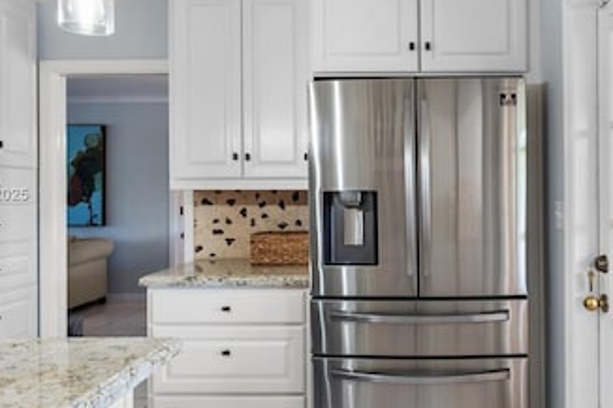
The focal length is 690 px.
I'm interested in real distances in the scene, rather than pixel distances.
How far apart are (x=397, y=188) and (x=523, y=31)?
86cm

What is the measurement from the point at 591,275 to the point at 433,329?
0.64m

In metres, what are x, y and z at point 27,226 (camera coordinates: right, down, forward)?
(-1.43, 0.12, 3.76)

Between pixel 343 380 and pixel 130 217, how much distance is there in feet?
20.3

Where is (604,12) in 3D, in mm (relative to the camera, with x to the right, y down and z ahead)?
(997, -642, 2184)

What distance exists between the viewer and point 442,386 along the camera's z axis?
2574mm

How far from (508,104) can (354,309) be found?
38.6 inches

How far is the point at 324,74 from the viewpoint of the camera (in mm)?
2845

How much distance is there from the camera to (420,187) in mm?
2575

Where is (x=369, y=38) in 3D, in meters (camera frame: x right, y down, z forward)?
(0.27, -0.69, 2.82)

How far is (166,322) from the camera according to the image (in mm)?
3019

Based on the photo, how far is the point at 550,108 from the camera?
2548mm

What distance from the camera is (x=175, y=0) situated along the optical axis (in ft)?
10.7

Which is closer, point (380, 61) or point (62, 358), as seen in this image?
point (62, 358)

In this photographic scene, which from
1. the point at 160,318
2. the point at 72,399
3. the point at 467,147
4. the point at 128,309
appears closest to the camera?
the point at 72,399

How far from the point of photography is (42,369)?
142 centimetres

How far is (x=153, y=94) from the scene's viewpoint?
7.98m

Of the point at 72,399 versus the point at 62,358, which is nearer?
the point at 72,399

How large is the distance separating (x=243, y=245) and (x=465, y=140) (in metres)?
1.60

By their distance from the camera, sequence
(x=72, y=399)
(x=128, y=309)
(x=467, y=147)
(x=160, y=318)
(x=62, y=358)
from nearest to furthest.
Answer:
(x=72, y=399)
(x=62, y=358)
(x=467, y=147)
(x=160, y=318)
(x=128, y=309)

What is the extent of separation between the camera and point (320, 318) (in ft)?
8.83

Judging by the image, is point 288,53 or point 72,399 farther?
point 288,53

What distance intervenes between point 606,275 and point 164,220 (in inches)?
268
